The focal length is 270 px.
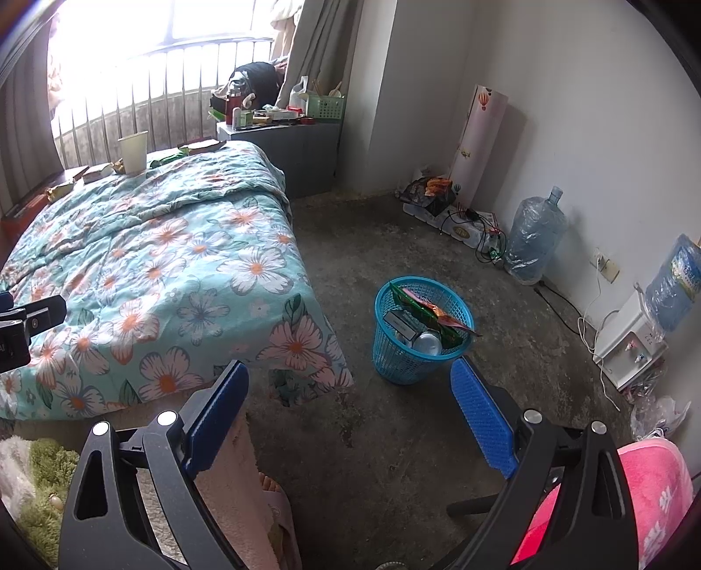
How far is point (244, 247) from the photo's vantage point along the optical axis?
28.2 cm

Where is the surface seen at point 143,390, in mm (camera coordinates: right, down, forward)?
(-185, 91, 180)

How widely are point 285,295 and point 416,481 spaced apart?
594 millimetres

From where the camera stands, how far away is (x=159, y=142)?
1669 mm

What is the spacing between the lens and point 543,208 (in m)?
0.951

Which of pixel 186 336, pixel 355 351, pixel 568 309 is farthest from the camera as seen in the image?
pixel 568 309

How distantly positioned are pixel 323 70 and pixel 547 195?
139.3 centimetres

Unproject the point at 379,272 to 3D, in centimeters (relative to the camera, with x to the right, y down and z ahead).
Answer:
(12.5, -6.8, 104.9)

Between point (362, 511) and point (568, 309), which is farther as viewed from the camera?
point (568, 309)

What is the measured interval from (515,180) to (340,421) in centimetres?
145.2

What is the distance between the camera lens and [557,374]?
78.6 centimetres

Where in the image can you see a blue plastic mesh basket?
[423, 331]

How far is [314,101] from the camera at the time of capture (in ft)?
3.615

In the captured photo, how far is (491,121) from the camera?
1.023 meters

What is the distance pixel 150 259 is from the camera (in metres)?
0.251

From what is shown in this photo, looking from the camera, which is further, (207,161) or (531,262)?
(531,262)

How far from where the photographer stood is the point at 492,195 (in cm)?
135.9

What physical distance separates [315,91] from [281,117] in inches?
9.47
